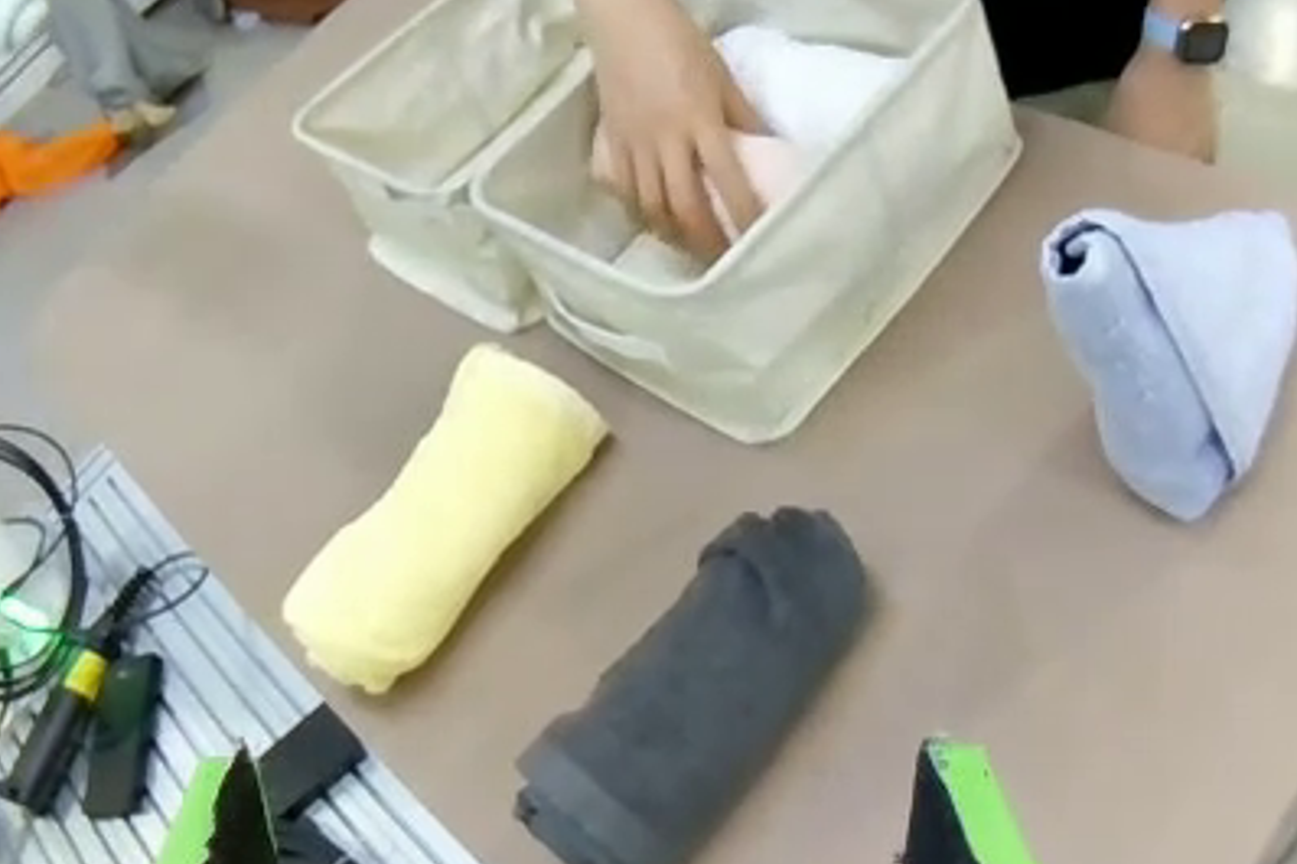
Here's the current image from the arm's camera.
The actual distance between the yellow roll at (444, 513) and the dark grey roll at (695, 696) is close to 20.2 cm.
Width-wise, the yellow roll at (444, 513) comes in at 7.8 cm.
The true length of the yellow roll at (444, 513), not its pixel size, is 21.6 cm.
The distance between the lens and the yellow roll at (444, 513) is 66.9 cm.
